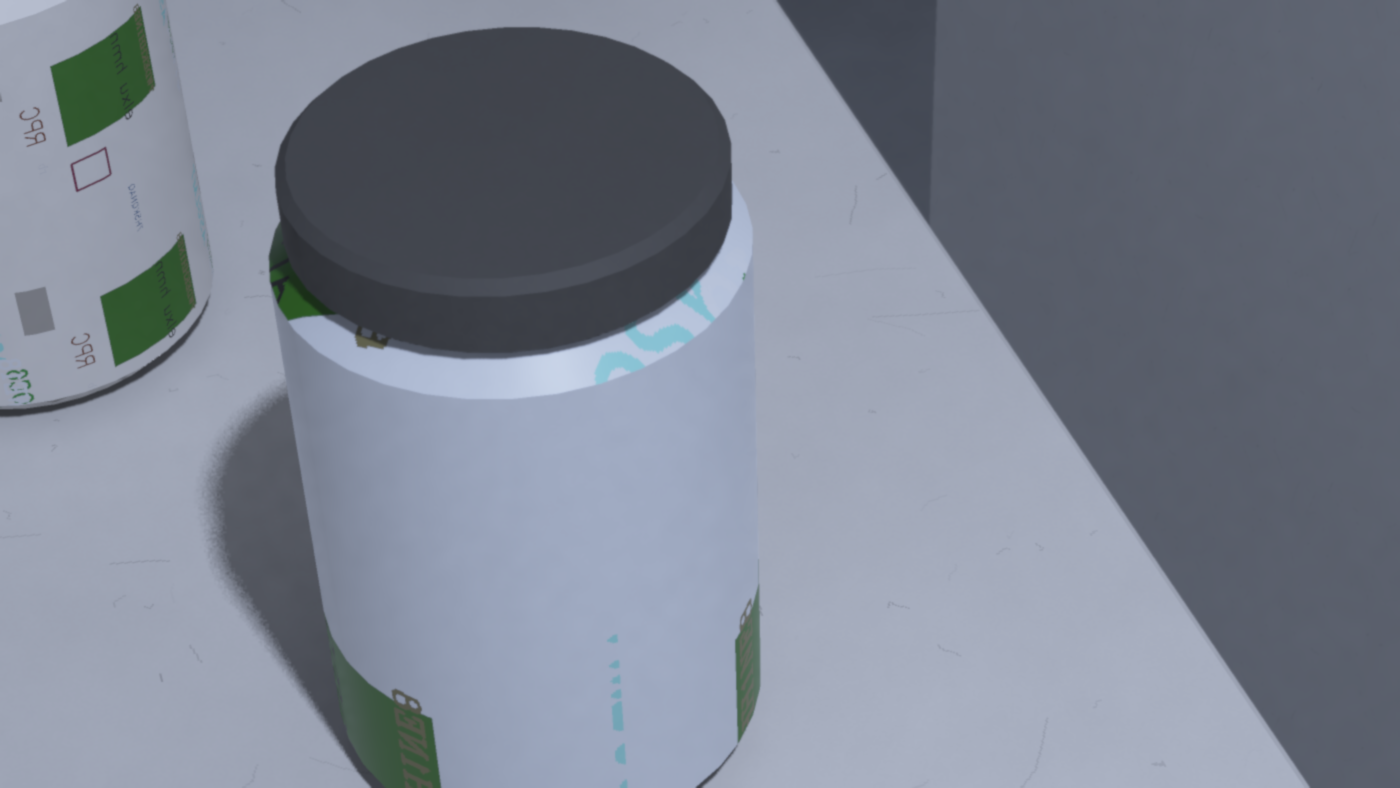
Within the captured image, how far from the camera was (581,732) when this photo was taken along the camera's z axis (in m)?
0.482

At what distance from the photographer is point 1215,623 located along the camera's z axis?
1.099m

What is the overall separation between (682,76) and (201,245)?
0.621 feet

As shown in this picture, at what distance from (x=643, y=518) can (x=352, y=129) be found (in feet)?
0.265

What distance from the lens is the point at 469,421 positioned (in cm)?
43.4

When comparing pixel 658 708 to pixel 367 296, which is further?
pixel 658 708

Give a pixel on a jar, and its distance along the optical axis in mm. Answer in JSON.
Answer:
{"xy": [525, 410], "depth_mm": 432}

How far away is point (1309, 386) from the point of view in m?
0.968

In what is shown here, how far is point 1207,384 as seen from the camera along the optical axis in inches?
41.42

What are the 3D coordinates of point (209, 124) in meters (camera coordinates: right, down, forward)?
(-0.123, -0.068, 0.686)

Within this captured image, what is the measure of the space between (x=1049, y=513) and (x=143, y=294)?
0.662 feet

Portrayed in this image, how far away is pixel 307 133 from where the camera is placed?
0.453 meters

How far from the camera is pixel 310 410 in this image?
45.5 cm

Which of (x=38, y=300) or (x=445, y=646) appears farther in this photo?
(x=38, y=300)

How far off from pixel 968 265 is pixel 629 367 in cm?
86.2

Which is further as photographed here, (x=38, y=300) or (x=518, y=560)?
(x=38, y=300)

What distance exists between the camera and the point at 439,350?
17.00 inches

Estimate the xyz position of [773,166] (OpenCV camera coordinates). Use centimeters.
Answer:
(1.8, -5.6, 66.6)
